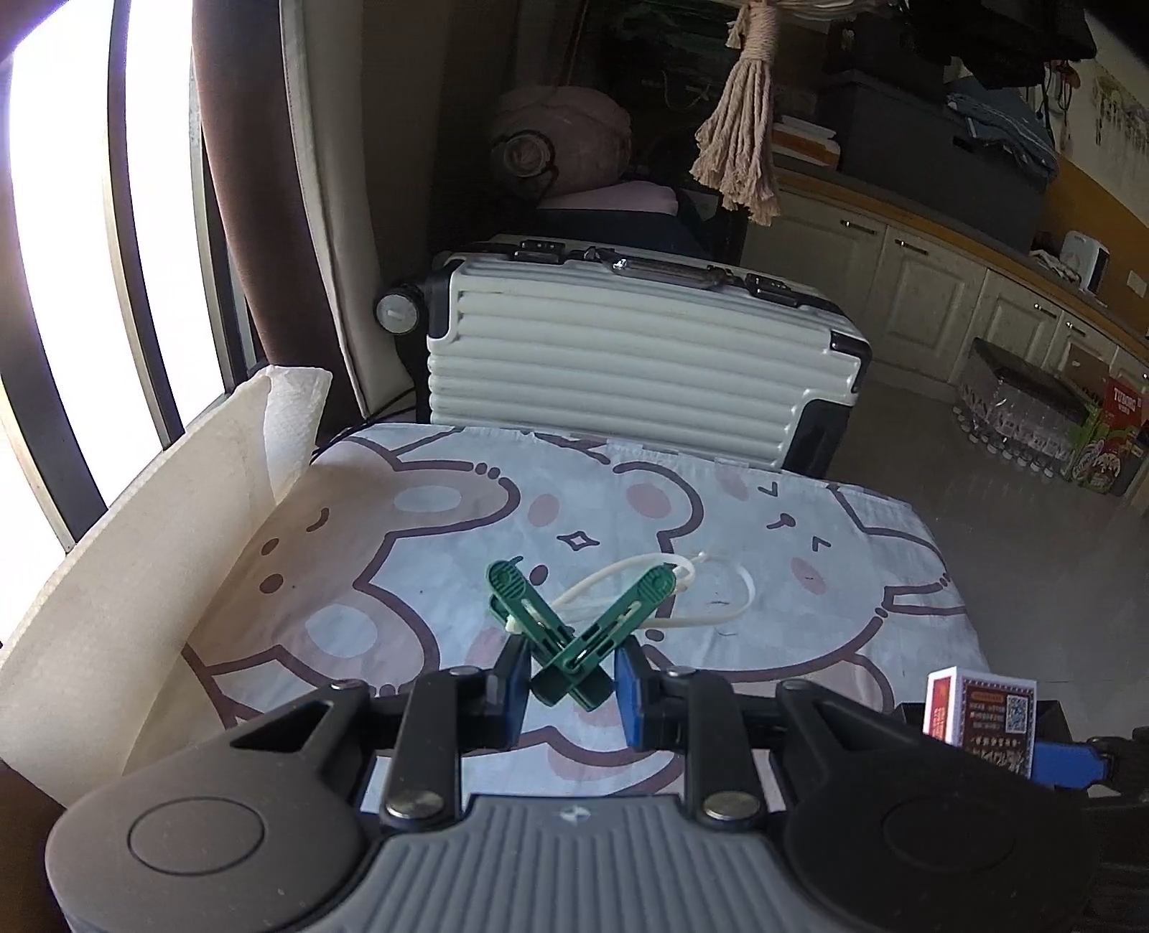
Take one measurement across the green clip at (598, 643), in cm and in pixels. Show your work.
Real span ≈ 4.8 cm
Edges: (539, 698), (674, 575)
Apparent span = sqrt((674 - 539)^2 + (698 - 575)^2) = 183 px
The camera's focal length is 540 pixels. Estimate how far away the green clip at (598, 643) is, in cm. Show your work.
Depth = focal length * real span / apparent span = 540 * 4.8 / 183 = 14.2 cm
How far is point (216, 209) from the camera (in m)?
0.375
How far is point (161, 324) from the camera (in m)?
0.385
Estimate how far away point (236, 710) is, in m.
0.323
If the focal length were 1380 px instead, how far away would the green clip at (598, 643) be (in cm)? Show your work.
Depth = focal length * real span / apparent span = 1380 * 4.8 / 183 = 36.2 cm
